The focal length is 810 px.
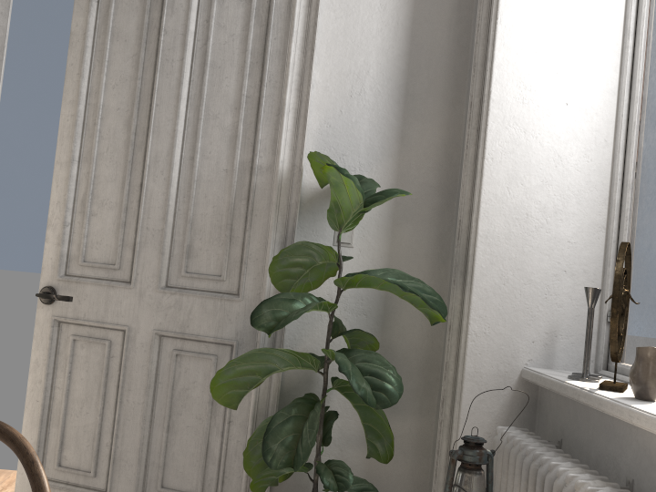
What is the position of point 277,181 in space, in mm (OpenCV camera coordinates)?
(-194, -247, 3109)

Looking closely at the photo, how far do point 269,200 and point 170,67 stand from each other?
2.38 ft

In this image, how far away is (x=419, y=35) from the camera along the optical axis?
3.18 m

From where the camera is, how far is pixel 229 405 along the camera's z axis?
114 inches

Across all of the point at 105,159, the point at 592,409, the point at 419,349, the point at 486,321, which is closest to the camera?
the point at 592,409

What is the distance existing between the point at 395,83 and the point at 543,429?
1.41 meters

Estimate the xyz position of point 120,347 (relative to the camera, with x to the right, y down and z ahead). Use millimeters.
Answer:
(-850, 417, 3327)

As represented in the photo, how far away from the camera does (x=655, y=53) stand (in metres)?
2.70

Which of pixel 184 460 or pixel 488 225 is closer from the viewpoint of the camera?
pixel 488 225

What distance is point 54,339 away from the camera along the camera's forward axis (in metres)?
3.42

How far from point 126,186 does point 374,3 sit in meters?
1.26

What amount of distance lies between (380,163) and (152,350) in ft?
3.86

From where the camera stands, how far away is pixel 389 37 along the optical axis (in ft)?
10.4

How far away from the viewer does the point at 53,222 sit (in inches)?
136

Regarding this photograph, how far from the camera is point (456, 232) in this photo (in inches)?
114

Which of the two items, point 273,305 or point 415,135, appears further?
point 415,135

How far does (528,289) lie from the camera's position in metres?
2.80

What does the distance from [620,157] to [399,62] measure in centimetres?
92

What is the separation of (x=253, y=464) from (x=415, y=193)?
1.19m

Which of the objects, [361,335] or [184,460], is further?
[184,460]

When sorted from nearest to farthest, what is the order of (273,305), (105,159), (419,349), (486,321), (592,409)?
1. (592,409)
2. (273,305)
3. (486,321)
4. (419,349)
5. (105,159)

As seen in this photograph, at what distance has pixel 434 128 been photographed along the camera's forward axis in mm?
3172

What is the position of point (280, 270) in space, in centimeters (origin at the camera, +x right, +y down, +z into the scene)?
(-18, 9, 298)
